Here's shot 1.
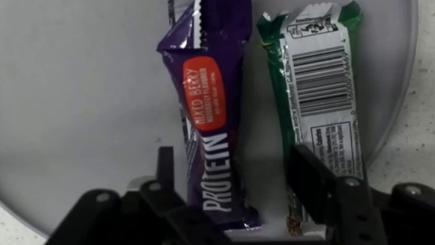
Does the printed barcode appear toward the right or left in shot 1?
Right.
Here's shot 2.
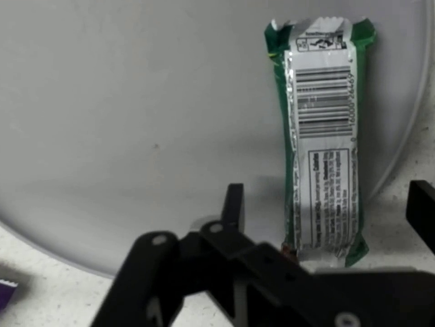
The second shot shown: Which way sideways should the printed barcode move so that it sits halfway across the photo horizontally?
Left.
